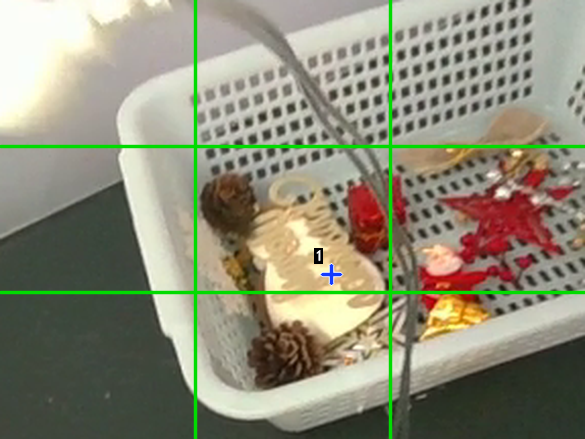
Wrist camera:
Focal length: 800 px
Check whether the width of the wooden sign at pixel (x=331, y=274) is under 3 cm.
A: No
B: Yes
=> A
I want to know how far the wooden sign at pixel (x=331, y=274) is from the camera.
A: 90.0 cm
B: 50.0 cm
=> B
